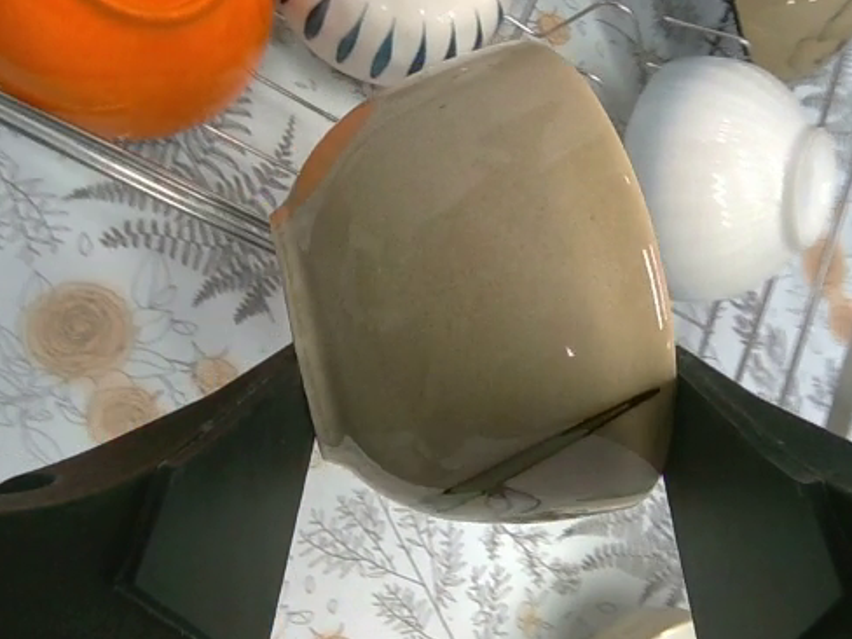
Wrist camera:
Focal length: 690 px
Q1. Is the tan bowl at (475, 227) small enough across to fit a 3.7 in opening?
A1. yes

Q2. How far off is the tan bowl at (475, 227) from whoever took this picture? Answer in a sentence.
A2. The range from the camera to the tan bowl at (475, 227) is 0.121 m.

